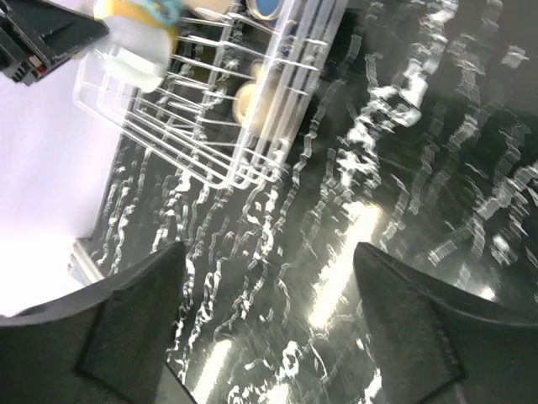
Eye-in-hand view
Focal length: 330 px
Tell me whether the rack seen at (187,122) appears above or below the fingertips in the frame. Above.
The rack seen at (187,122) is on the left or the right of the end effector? Left.
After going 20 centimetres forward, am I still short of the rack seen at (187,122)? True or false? True.
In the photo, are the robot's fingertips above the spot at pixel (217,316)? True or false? True.
